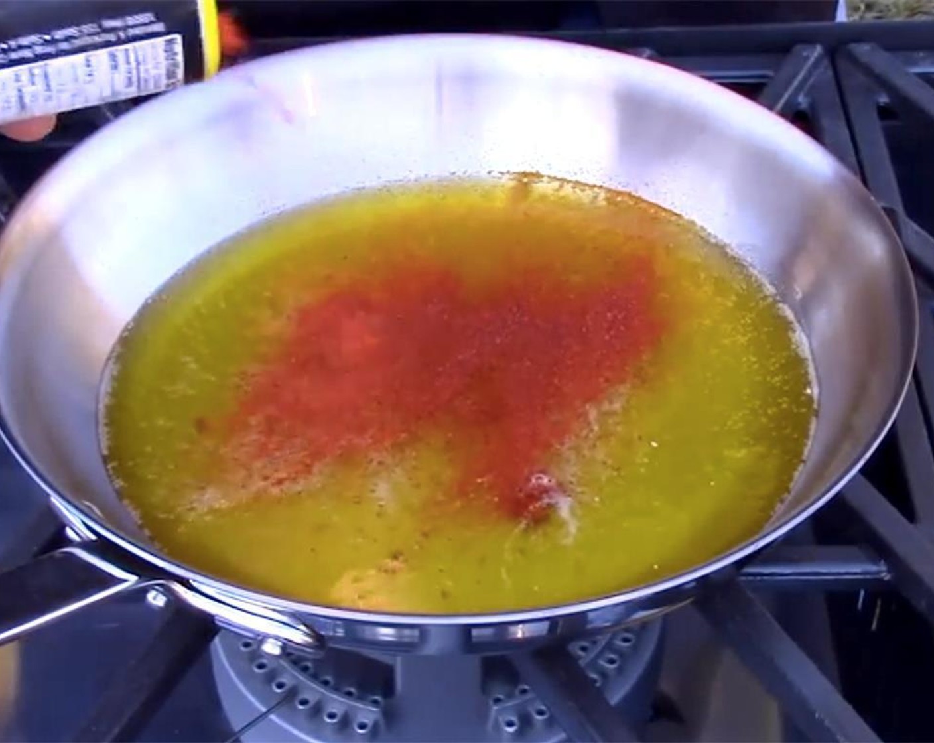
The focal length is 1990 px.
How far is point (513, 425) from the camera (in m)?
0.644
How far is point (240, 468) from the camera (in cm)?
63.2
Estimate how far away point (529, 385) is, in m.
0.660
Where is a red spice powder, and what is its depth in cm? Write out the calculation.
Location: (448, 374)
Edges: (235, 415), (661, 333)
Span in the image = √((661 − 235)² + (415 − 333)²) = 434 px
Real span ≈ 14.5 cm
Depth = focal length × real span / span in the image = 1990 × 14.5 / 434 = 66.5 cm
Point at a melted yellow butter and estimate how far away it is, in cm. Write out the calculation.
Location: (371, 513)
Edges: (102, 418), (814, 401)
Span in the image = √((814 − 102)² + (418 − 401)²) = 712 px
Real span ≈ 23.1 cm
Depth = focal length × real span / span in the image = 1990 × 23.1 / 712 = 64.6 cm
